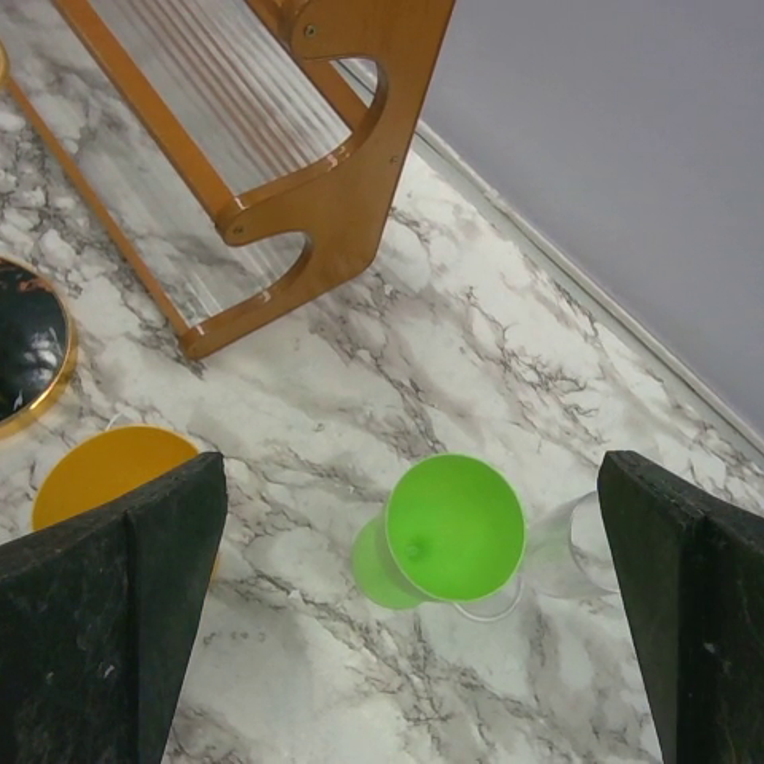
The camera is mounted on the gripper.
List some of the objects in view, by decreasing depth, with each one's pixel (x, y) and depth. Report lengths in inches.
green cup: [452, 529]; 16.7 in
wooden rack: [373, 61]; 13.6 in

